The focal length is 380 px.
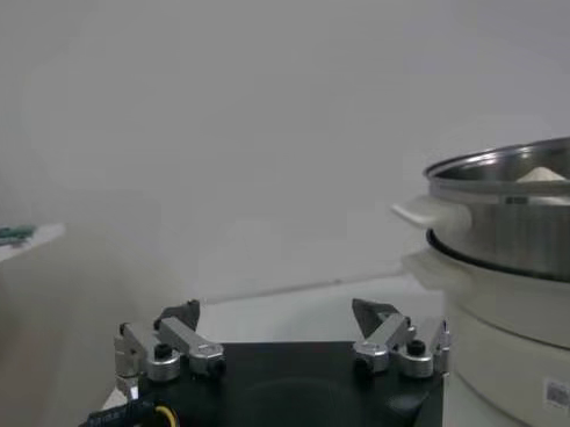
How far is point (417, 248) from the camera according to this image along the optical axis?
718 mm

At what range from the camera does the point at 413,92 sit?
0.663 metres

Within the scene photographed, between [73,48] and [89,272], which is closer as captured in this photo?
[73,48]

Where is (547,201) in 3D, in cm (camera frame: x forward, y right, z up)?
(27.5, 18.1, 0.8)

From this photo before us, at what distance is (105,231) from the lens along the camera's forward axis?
70.3 cm

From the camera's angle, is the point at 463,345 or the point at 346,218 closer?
the point at 463,345

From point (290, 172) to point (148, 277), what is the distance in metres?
0.342

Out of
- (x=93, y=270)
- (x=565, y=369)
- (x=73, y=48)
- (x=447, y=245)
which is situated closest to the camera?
(x=565, y=369)

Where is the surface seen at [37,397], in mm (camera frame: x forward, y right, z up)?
(772, -532, -395)

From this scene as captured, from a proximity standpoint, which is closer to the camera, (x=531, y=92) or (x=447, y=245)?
(x=447, y=245)

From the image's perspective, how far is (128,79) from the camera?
2.125 feet

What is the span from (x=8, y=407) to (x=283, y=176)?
2.545 ft

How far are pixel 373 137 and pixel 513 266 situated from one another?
409mm

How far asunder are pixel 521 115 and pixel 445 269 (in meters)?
0.454

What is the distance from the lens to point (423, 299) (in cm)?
61.2

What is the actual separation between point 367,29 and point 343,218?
0.321 m

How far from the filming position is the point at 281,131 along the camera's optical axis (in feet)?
2.202

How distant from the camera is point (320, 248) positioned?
0.716m

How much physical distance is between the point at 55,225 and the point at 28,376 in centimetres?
40.6

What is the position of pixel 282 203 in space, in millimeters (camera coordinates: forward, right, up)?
(698, -6, 18)

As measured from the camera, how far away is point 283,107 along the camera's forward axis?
2.175ft

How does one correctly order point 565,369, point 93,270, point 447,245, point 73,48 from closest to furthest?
point 565,369, point 447,245, point 73,48, point 93,270

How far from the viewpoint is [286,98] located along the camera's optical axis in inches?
25.98
